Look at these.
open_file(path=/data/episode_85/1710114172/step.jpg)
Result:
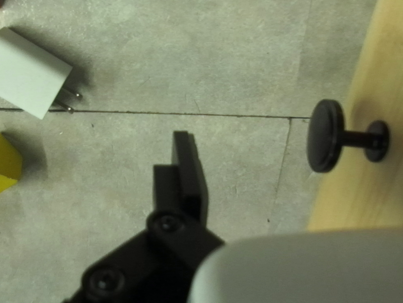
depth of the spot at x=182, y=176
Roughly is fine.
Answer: ~5 inches
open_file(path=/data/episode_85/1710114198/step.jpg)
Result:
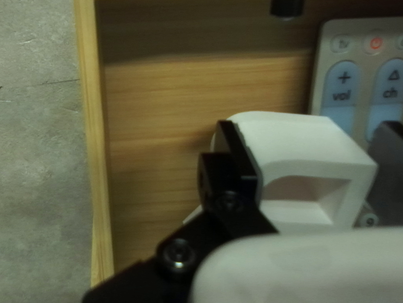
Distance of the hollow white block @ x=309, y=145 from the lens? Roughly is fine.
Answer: ~7 inches
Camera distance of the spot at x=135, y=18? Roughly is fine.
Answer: ~7 inches
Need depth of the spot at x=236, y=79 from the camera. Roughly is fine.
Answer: ~8 inches
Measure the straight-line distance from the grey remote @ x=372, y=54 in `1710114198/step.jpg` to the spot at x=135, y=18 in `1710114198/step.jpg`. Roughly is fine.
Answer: ~4 inches
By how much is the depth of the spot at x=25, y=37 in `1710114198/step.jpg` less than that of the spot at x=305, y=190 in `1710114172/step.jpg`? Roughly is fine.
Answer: 4 inches
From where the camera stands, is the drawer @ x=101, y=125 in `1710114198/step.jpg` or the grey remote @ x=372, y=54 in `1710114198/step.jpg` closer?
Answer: The drawer
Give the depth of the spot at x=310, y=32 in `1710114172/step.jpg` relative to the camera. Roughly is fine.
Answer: ~11 inches
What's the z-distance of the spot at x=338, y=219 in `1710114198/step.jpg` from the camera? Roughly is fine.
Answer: ~7 inches
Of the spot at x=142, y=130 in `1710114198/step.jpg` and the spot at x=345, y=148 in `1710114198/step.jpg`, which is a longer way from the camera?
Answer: The spot at x=142, y=130 in `1710114198/step.jpg`
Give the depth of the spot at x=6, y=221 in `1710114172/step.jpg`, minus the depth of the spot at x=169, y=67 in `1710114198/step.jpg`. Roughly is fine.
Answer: 6 inches
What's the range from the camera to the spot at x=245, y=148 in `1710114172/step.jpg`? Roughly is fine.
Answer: ~13 inches
